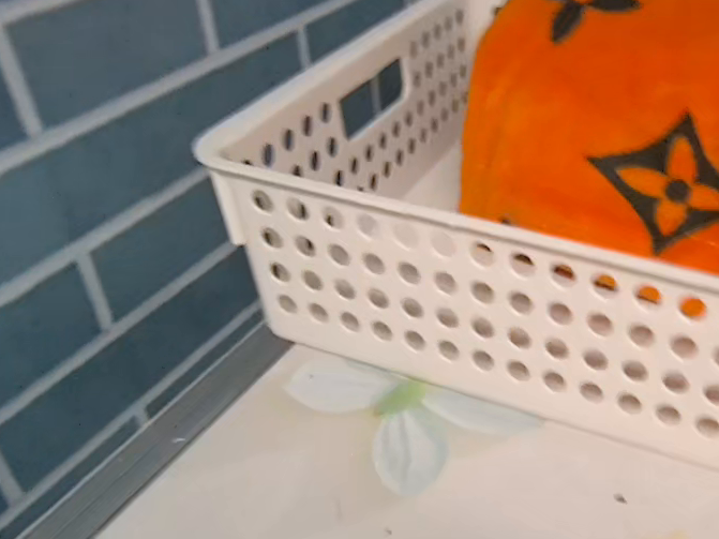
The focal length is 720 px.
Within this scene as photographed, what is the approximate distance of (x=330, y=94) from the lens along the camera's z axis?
35.0cm

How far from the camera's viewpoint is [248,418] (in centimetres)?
29.6

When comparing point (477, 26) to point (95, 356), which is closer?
point (95, 356)

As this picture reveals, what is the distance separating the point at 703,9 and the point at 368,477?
235mm

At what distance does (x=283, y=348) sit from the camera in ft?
1.130

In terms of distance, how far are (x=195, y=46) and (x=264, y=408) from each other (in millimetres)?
153

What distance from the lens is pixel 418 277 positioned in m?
0.274

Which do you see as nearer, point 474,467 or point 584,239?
point 474,467

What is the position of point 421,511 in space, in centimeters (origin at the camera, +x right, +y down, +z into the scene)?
(2.2, 8.0, 24.9)

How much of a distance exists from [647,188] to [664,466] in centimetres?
11.5

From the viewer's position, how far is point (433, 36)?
0.426 meters

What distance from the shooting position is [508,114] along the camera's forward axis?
0.331 m

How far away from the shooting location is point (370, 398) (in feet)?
0.976

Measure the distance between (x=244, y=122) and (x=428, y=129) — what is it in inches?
5.77

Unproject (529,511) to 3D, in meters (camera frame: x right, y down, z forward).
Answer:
(0.060, 0.080, 0.241)

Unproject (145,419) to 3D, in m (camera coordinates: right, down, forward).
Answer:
(-0.097, 0.069, 0.375)

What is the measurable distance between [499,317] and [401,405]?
5.8cm

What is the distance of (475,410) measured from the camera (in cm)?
28.3

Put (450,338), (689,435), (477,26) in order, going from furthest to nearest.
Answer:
(477,26) > (450,338) > (689,435)

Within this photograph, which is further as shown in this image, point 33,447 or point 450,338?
point 33,447

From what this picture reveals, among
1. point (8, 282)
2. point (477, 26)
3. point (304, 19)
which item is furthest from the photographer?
point (477, 26)

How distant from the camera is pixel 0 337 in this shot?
0.309m

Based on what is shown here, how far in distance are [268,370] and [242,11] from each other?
0.158m
